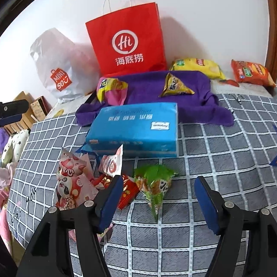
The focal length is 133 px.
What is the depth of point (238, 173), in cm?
18.6
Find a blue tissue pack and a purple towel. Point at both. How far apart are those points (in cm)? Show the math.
Blue tissue pack: at (134, 128), depth ≈ 19.7 cm
Purple towel: at (151, 91), depth ≈ 35.8 cm
Offset in the image plane ≈ 12.5 cm
Depth offset = 35.8 − 19.7 = 16.1 cm
Distance = √(offset in the image plane² + depth offset²) = √(12.5² + 16.1²) = 20.4 cm
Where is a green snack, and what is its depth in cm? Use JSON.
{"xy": [156, 182], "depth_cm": 14.7}
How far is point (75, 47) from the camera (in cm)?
31.2
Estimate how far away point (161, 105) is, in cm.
22.1
